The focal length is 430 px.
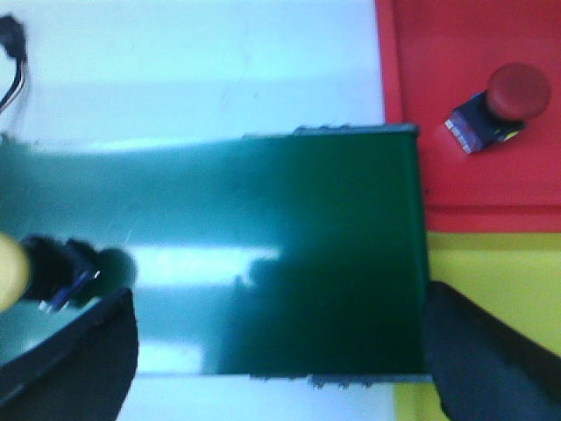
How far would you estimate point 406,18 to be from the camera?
0.36m

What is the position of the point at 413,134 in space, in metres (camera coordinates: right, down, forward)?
(0.086, -0.041, 0.273)

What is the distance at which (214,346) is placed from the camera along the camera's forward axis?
9.89 inches

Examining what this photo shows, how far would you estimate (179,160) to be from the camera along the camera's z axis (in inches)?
10.62

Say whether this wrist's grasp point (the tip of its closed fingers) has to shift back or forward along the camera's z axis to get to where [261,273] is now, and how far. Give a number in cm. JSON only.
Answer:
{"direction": "forward", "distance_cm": 14.2}

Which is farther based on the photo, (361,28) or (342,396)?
(361,28)

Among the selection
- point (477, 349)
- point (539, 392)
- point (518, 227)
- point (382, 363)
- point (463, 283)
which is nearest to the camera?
point (539, 392)

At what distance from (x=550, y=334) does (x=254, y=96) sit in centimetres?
28.3

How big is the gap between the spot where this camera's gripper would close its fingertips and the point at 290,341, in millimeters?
144

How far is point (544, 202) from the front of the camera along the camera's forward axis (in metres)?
0.33

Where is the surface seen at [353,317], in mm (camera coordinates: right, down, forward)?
(45, 69, 254)

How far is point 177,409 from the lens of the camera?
31.0 centimetres

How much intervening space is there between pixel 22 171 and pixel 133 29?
0.16 meters

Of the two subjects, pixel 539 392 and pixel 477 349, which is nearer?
pixel 539 392

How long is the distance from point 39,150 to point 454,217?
0.28 m

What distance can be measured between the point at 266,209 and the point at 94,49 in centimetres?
21.5

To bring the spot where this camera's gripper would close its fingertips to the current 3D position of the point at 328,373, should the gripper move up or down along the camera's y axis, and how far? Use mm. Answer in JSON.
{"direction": "down", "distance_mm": 67}

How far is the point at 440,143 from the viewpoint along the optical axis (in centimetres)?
34.0

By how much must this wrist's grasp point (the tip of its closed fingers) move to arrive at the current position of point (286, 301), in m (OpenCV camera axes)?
(0.002, 0.028, 0.139)

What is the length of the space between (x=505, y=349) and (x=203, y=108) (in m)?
0.30

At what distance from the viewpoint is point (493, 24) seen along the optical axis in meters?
0.36

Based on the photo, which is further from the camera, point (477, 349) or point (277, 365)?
point (277, 365)

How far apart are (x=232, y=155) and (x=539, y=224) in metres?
0.21

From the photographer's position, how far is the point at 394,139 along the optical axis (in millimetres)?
271

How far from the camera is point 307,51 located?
35.8 cm

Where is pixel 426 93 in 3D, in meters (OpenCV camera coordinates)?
(0.119, -0.085, 0.348)

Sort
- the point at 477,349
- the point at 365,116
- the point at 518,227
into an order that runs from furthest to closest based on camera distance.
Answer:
the point at 365,116 > the point at 518,227 > the point at 477,349
